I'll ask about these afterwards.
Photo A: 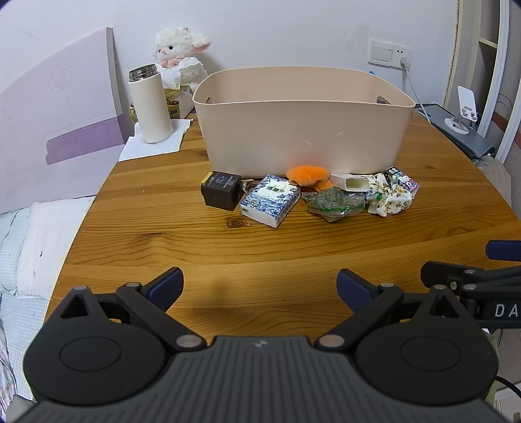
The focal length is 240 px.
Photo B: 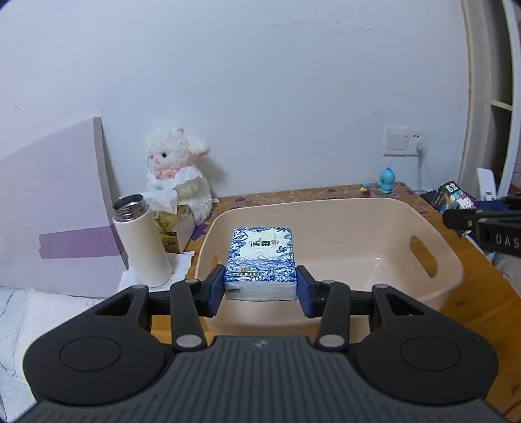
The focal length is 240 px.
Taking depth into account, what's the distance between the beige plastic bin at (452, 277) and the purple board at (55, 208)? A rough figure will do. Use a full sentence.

The actual distance between the beige plastic bin at (452, 277) and the purple board at (55, 208) is close to 89 cm.

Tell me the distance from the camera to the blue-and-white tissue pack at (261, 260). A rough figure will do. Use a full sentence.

The blue-and-white tissue pack at (261, 260) is at a depth of 15 cm.

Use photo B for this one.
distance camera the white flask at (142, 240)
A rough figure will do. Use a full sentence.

From where the picture was taken, the white flask at (142, 240) is about 34 cm away.

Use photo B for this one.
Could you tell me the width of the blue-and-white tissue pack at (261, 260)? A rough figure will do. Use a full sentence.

Measured across, the blue-and-white tissue pack at (261, 260) comes to 4 cm.

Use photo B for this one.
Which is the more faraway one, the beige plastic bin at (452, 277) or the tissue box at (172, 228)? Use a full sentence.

Between the beige plastic bin at (452, 277) and the tissue box at (172, 228), the more distant from the lens is the tissue box.

